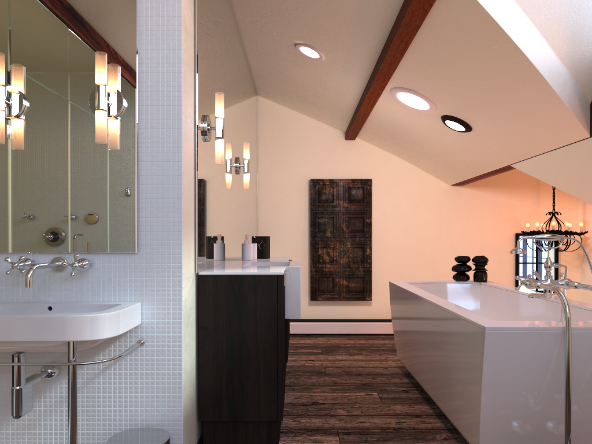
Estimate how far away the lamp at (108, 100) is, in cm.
189.8
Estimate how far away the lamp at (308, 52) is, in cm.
357.1
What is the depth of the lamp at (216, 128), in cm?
239.3
